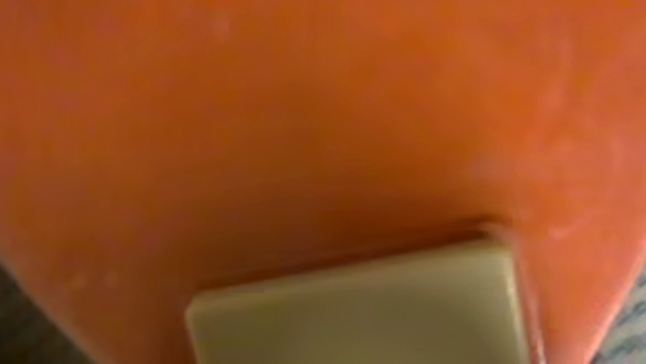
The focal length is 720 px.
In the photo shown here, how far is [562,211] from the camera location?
2.97 inches

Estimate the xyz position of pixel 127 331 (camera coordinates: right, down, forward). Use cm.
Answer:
(-2.3, 1.8, 8.5)

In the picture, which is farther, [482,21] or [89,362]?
[89,362]

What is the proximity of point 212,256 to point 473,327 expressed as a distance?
30mm

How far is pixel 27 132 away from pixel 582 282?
63mm

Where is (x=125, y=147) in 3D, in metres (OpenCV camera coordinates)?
(-0.021, -0.004, 0.080)

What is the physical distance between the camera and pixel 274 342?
7.3cm

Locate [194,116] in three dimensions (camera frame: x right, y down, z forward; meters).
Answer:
(-0.013, -0.007, 0.079)

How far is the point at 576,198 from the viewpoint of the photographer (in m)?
0.076

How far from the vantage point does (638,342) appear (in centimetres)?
8.6

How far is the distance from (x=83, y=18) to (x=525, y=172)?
4.9 cm

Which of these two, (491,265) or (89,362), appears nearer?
(491,265)

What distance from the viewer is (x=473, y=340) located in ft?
0.232

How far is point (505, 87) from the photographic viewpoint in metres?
0.075

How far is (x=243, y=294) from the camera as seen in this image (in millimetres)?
74

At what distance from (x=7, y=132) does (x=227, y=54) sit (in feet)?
0.087

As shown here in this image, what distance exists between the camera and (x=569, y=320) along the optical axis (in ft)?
0.255

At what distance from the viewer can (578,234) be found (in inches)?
2.99

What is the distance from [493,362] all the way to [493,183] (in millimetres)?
19

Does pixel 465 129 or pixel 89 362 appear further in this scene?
pixel 89 362
